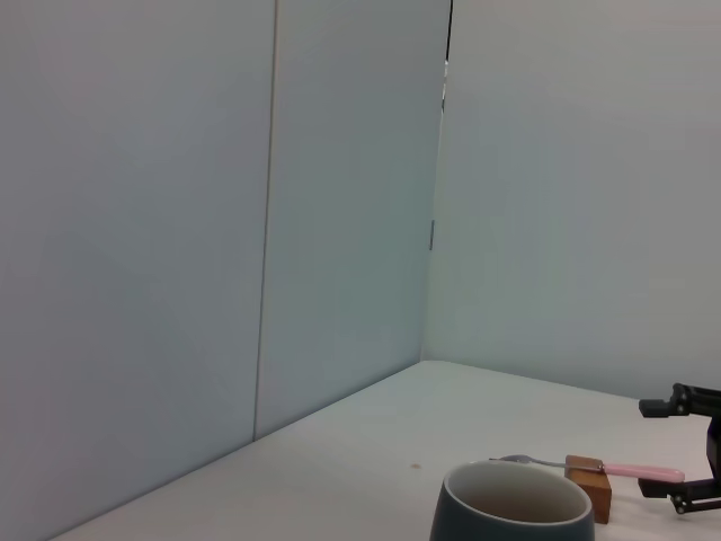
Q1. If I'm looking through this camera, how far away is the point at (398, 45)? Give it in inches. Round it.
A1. Roughly 33 in

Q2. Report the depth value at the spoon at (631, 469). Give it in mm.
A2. Roughly 587 mm

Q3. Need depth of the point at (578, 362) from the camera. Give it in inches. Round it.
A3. Roughly 37 in

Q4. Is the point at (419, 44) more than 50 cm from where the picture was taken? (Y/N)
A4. Y

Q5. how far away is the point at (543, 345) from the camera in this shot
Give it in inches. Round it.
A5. Roughly 38 in

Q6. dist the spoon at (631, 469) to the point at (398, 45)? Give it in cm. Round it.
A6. Roughly 54 cm

